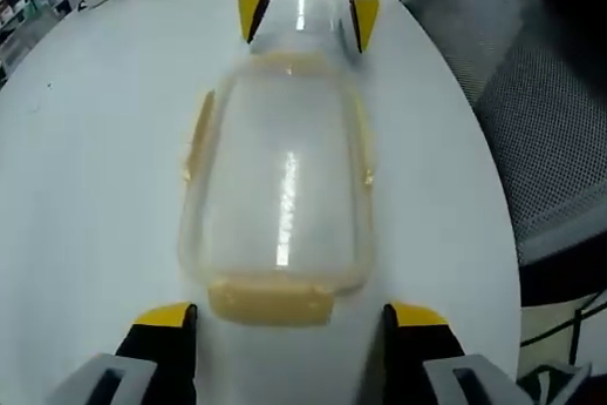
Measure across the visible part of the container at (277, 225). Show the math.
True size ≈ 11.9 cm
Opposite edges: (186, 189), (370, 189)
Size in pixels = 370 - 186 = 184 px
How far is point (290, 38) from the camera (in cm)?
22.9
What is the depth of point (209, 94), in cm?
18.8
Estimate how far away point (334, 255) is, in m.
0.135
